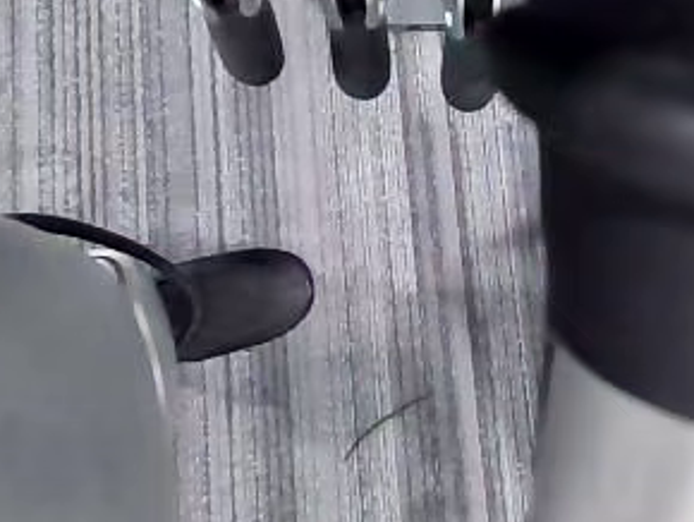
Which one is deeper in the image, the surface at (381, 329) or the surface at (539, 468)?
Farther: the surface at (381, 329)
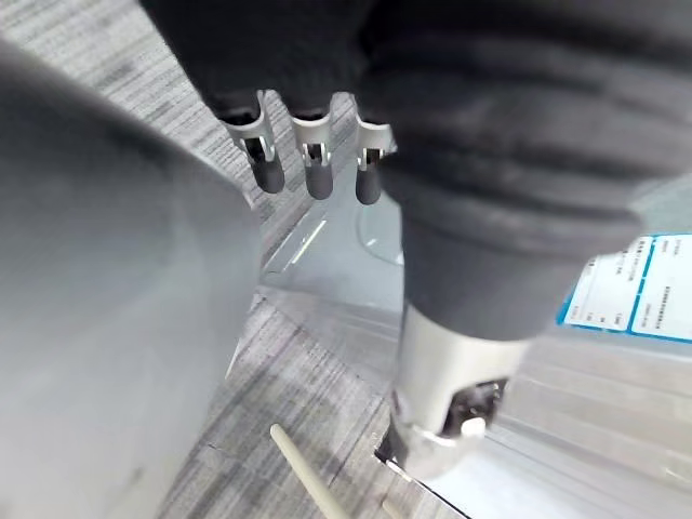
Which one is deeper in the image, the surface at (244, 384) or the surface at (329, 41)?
Farther: the surface at (244, 384)
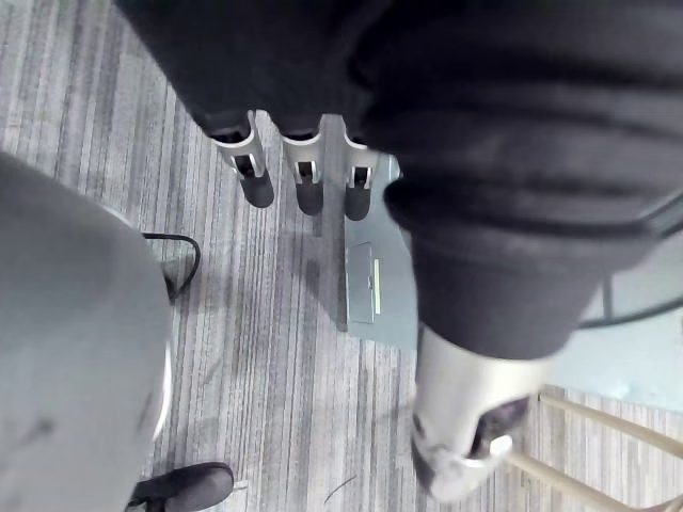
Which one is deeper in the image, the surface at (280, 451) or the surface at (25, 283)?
Farther: the surface at (280, 451)
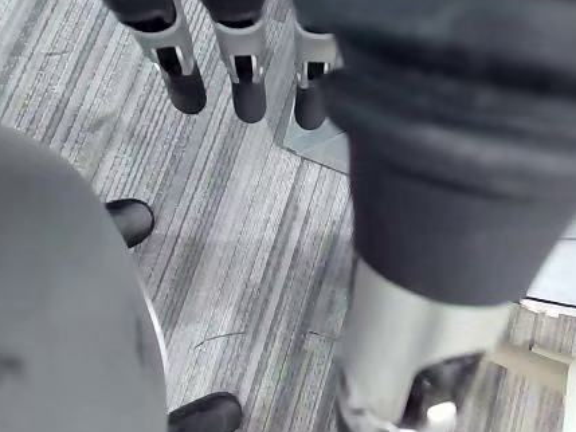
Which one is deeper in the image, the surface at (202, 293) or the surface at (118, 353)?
Farther: the surface at (202, 293)
